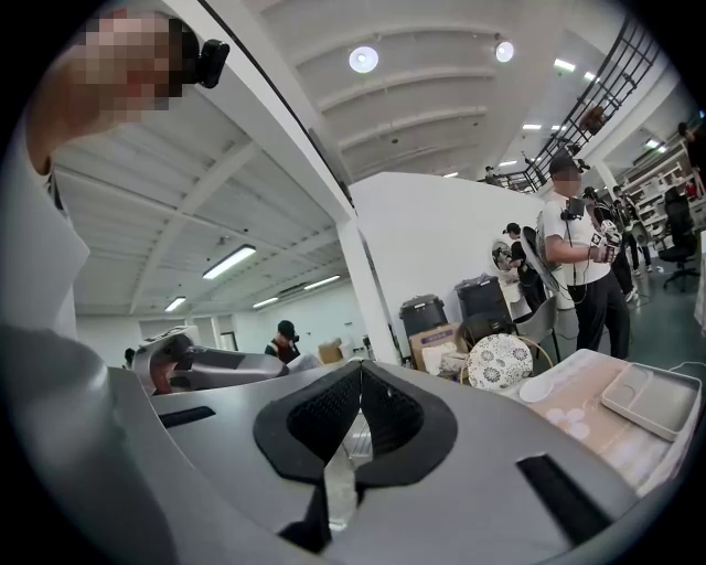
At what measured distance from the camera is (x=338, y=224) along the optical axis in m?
2.054

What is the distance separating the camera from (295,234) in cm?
239.8

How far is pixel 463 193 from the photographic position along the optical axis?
246.7cm

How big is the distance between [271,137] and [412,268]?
2372 mm

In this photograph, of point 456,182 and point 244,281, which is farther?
point 244,281

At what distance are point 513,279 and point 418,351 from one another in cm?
199.2

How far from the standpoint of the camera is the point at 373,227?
279.0 cm

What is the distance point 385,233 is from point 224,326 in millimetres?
5671

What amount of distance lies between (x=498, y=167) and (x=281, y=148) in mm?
7232

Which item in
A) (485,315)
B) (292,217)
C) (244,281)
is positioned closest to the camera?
(485,315)

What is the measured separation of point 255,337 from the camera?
196.09 inches

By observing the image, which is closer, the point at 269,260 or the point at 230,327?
the point at 269,260

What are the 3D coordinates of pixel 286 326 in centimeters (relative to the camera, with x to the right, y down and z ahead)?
(-72.8, 45.4, 158.2)

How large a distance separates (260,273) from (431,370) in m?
3.510

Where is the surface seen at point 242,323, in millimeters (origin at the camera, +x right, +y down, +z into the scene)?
(-4007, 1471, 4997)

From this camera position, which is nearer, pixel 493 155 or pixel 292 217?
pixel 292 217

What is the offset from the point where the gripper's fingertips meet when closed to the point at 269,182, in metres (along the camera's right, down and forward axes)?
(-0.838, -0.996, 1.242)

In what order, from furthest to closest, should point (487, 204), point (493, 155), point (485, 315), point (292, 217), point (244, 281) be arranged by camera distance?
point (493, 155), point (244, 281), point (487, 204), point (292, 217), point (485, 315)

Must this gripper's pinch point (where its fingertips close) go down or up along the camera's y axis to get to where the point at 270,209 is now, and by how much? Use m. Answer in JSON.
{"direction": "up", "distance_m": 0.877}

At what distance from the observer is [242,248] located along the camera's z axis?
168.2cm

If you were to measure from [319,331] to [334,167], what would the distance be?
4.652m

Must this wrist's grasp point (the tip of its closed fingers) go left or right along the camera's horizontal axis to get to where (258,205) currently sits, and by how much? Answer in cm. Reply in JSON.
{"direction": "left", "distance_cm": 106.6}

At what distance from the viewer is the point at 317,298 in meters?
5.053

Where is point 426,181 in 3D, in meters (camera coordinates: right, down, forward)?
(1.234, -1.811, 2.642)

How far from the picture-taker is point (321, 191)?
4.615 ft

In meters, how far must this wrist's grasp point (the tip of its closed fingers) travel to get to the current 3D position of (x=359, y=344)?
4.900

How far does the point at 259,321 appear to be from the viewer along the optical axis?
5.086 m
